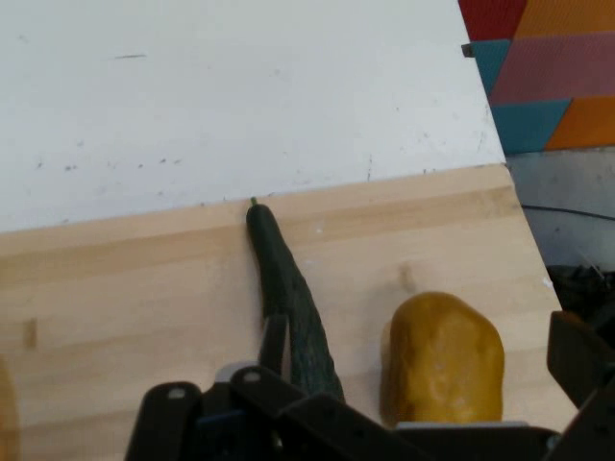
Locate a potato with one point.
(x=444, y=357)

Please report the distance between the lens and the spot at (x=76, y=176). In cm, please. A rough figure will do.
44

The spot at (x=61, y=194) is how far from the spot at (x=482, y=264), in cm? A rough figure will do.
31

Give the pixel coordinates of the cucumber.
(x=288, y=298)

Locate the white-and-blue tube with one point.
not visible

